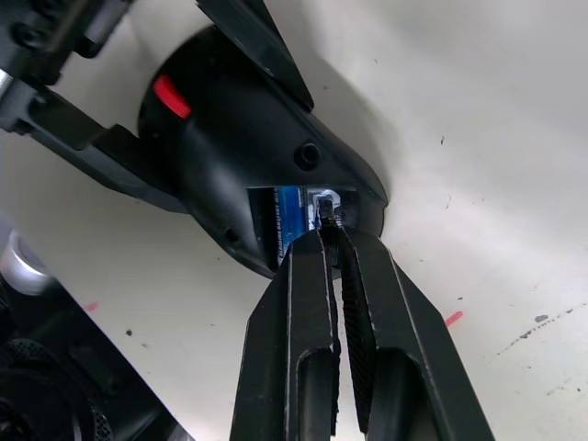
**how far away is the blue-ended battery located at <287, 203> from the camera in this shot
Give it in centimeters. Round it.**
The blue-ended battery located at <287, 203> sits 13 centimeters from the camera.

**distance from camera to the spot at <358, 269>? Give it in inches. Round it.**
The z-distance from the camera to the spot at <358, 269> is 3 inches.

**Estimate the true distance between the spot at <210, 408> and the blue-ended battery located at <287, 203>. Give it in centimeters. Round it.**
The direct distance between the spot at <210, 408> and the blue-ended battery located at <287, 203> works out to 12 centimeters.

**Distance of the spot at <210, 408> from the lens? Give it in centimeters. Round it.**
Relative to the camera, the spot at <210, 408> sits at a depth of 19 centimeters.

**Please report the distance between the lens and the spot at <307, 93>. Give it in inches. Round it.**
The spot at <307, 93> is at a depth of 5 inches.

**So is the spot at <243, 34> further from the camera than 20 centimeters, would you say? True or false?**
false

